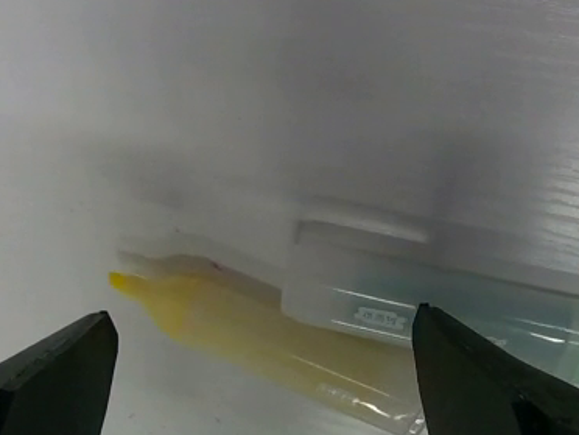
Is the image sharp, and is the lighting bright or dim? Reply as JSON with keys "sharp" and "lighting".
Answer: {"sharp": false, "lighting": "dim"}
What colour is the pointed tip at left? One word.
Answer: Yellow
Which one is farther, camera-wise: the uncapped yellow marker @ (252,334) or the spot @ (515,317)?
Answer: Of the pair the uncapped yellow marker @ (252,334) and the spot @ (515,317), the one farther out is the uncapped yellow marker.
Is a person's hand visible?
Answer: No, no hand is visible.
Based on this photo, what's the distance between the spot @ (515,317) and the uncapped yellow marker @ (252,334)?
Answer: The straight-line distance between the spot @ (515,317) and the uncapped yellow marker @ (252,334) is 7.5 centimeters.
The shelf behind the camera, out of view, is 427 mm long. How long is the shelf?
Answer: 427 mm
